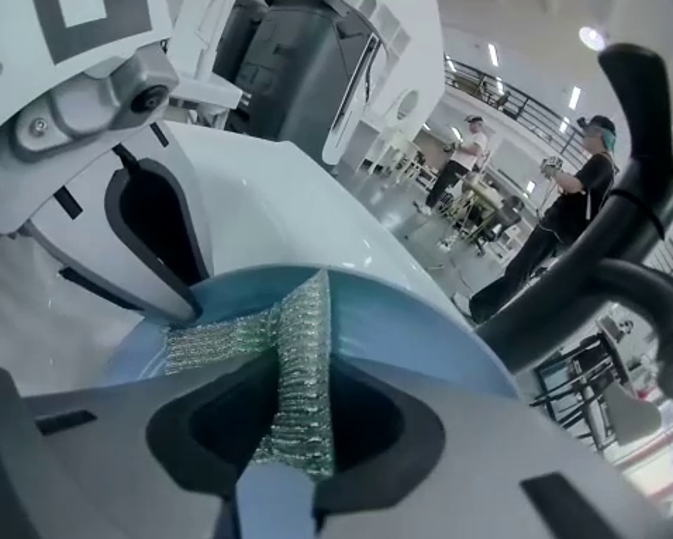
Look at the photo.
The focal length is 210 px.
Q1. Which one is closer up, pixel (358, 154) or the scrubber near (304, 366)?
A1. scrubber near (304, 366)

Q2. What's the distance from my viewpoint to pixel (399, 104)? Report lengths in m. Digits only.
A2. 2.509

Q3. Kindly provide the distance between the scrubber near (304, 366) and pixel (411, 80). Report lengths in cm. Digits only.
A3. 360.9

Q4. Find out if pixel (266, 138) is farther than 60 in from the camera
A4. no

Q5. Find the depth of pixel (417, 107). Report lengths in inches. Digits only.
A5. 110.2

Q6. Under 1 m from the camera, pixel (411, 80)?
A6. no

